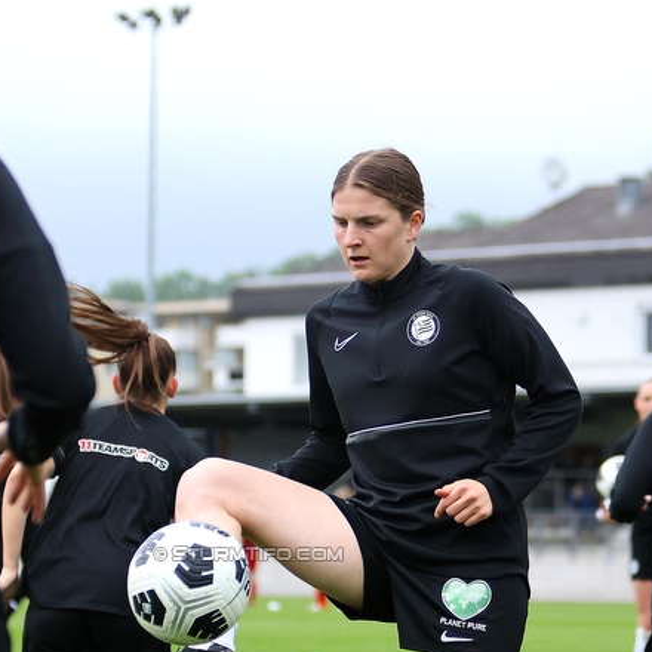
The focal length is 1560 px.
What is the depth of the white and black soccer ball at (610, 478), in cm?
1253.1
